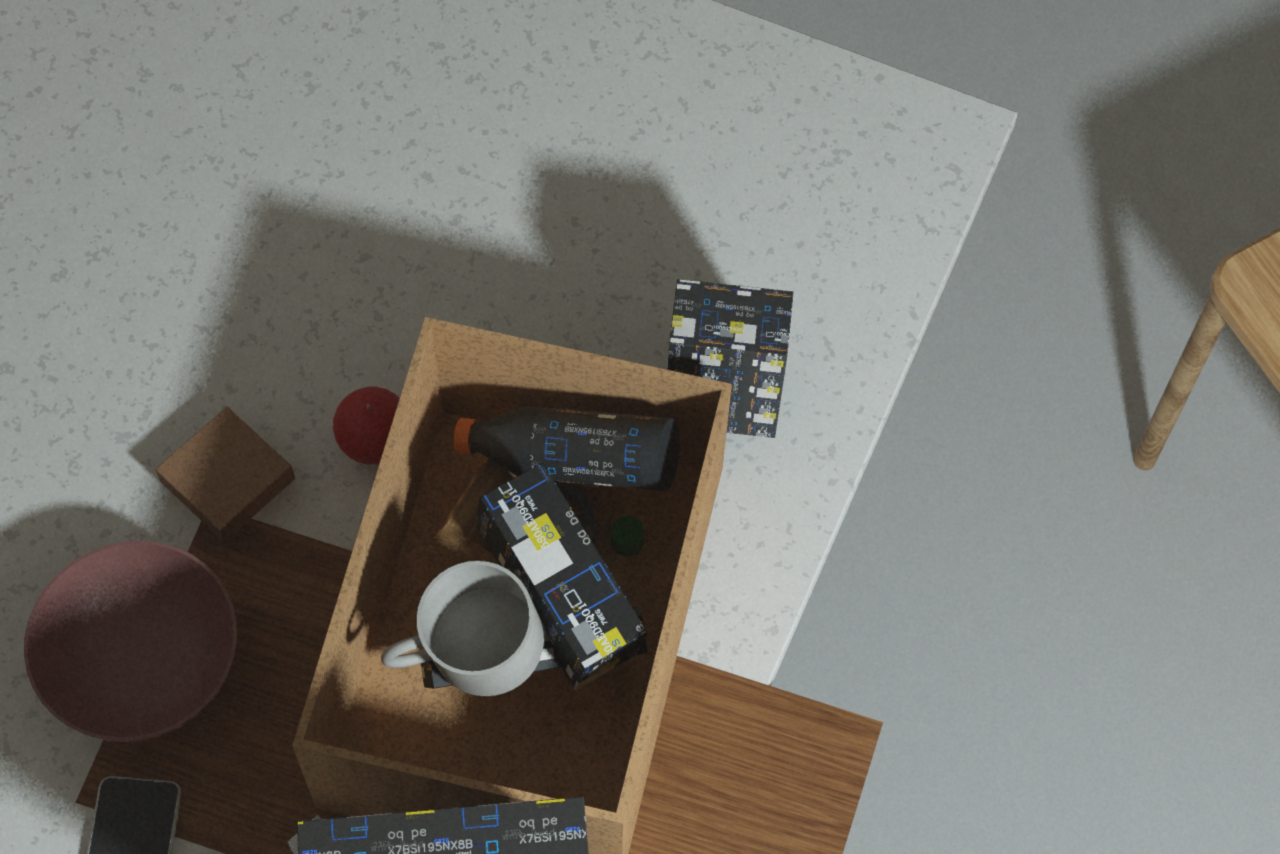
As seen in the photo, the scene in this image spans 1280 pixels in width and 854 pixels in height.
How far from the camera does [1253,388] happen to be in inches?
120.35

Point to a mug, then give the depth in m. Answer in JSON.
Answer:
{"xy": [475, 630], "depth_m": 1.974}

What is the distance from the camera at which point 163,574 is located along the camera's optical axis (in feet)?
6.859

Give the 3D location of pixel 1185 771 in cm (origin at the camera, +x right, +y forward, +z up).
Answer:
(63.1, 284.8, -39.8)

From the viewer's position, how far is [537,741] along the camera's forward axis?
2060 millimetres

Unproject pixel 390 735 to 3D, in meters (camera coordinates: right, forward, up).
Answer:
(-0.209, 2.061, -0.258)

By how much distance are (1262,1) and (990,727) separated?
3.619ft

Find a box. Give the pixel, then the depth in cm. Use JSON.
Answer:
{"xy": [560, 574], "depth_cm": 195.2}

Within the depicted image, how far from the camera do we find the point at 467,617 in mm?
1978

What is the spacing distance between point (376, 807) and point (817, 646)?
1.012 meters

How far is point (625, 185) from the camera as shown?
7.520 feet

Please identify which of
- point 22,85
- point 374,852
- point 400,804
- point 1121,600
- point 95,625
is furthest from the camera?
point 1121,600

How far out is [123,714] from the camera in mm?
2061

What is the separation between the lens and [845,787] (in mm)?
2050

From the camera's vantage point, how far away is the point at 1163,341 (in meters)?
3.083

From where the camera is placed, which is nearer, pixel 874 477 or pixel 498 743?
pixel 498 743

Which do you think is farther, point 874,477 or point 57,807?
point 874,477

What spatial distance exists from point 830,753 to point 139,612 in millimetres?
599

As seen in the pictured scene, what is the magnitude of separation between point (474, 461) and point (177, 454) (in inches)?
10.14
